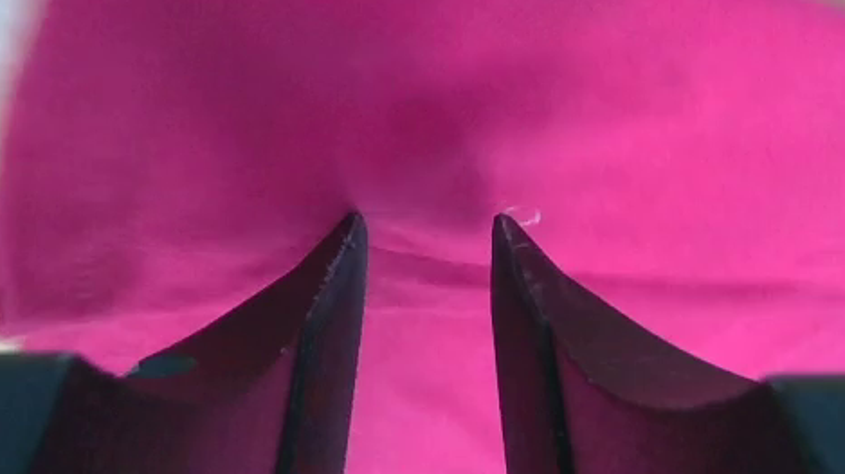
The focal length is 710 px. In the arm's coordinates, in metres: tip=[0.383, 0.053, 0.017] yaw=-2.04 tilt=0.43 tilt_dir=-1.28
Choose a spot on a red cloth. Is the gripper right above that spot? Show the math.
Red cloth: at (308, 20)
Spot straight below the gripper: (423, 228)
Gap right in the image: about -0.020 m
Gap up in the image: about 0.050 m
Image right, in the arm's axes = (cos(yaw), sin(yaw)) = (cos(-2.04), sin(-2.04)) = (-0.452, -0.892)
Image up, in the arm's axes = (-sin(yaw), cos(yaw)) = (0.892, -0.452)
Move = gap right * image right + gap up * image up = -0.020 * (-0.452, -0.892) + 0.050 * (0.892, -0.452) = (0.054, -0.005) m
New position = tip + move = (0.383, 0.053) + (0.054, -0.005) = (0.437, 0.048) m
Distance to move = sqrt(0.054^2 + (-0.005)^2) = 0.054 m
Lined up (within 0.02 m)? 0.054 >= 0.02, so no
